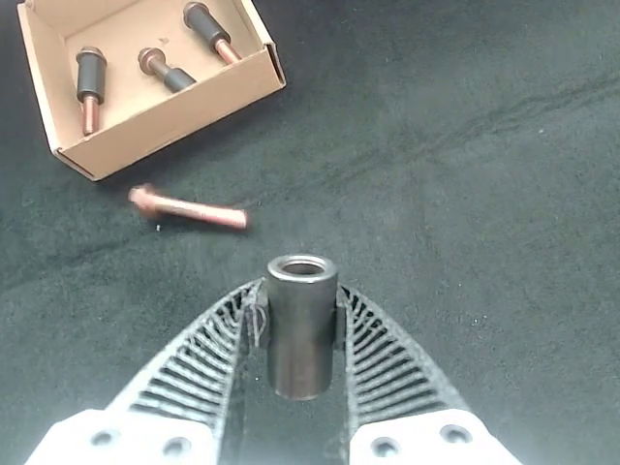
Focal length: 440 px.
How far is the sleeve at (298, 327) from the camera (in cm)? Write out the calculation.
True span ≈ 1.9 cm
Edges: (269, 327), (336, 327)
Span in the image = 336 - 269 = 67 px
Distance from the camera = focal length × true span / span in the image = 440 × 1.9 / 67 = 12.5 cm
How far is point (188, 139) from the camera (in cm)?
31.9
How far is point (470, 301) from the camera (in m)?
0.237
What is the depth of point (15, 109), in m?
0.365
